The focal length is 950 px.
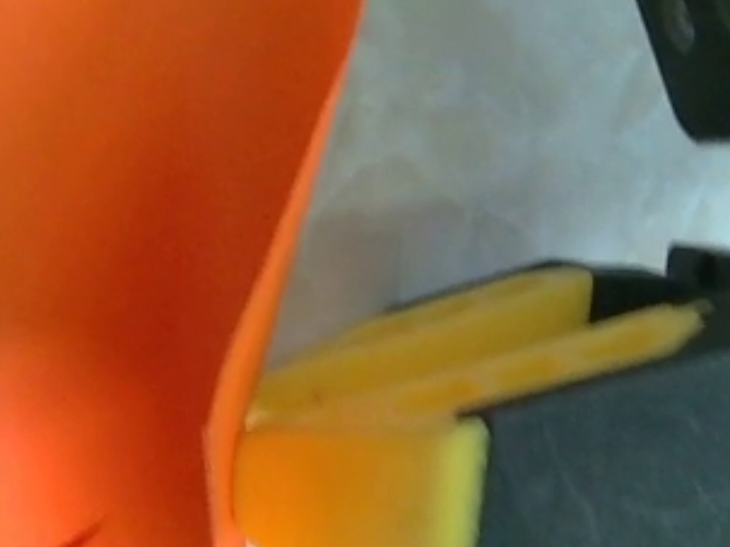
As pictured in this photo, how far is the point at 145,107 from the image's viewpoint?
0.437 ft

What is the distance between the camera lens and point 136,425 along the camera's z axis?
13.6 centimetres

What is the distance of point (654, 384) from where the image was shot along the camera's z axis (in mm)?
102

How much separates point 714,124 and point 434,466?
0.281 feet

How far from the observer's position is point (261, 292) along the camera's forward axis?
142mm

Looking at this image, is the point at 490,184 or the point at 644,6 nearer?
the point at 644,6

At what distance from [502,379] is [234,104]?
0.058 meters

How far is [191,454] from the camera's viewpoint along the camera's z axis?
5.41 inches

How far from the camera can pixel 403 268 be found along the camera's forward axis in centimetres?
18.8

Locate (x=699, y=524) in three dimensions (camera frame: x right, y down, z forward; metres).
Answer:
(0.034, 0.026, 0.104)

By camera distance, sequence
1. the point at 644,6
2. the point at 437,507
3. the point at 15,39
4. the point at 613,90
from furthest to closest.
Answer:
1. the point at 613,90
2. the point at 644,6
3. the point at 15,39
4. the point at 437,507

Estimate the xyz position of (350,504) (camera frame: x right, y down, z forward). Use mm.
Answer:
(-2, 26, 106)

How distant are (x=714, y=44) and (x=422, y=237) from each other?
6.5 centimetres

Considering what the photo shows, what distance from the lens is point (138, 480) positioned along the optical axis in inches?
5.38

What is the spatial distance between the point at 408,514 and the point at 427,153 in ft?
0.329

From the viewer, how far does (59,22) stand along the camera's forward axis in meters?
0.123

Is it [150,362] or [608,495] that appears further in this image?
[150,362]

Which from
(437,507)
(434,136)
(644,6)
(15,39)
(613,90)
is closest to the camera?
(437,507)

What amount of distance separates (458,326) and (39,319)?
0.066m

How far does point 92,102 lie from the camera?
128 millimetres

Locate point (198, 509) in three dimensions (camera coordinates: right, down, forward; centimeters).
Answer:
(-2.5, 3.5, 13.8)

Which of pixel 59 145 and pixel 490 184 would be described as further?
pixel 490 184

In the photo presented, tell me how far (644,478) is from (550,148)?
0.128 m
